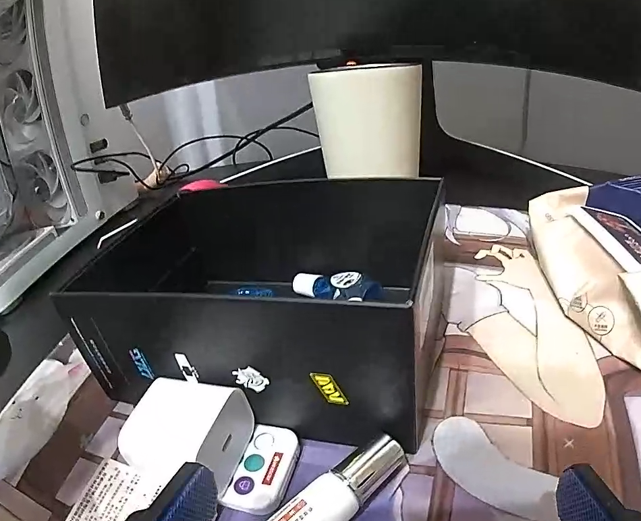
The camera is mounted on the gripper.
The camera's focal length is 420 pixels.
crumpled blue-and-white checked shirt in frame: Nope.
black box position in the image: x=261, y=314
